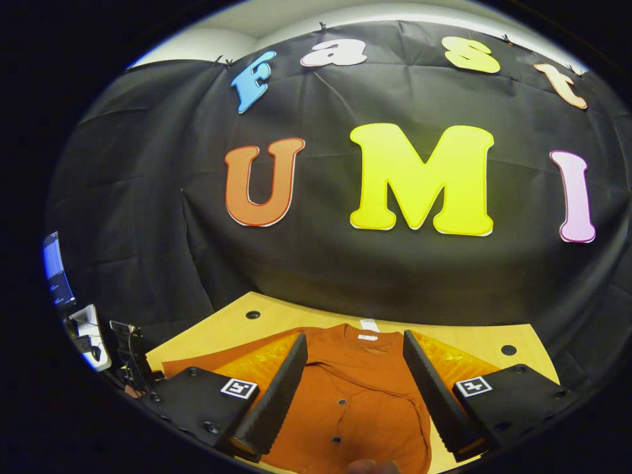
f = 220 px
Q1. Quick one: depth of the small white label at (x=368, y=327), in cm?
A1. 59 cm.

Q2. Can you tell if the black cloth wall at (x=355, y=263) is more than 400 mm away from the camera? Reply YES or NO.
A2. YES.

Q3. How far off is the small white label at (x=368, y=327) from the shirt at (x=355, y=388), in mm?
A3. 275 mm.

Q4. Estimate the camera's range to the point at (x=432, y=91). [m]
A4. 0.38 m.

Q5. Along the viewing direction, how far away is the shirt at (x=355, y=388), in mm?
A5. 338 mm.

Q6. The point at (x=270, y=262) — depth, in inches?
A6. 27 in.

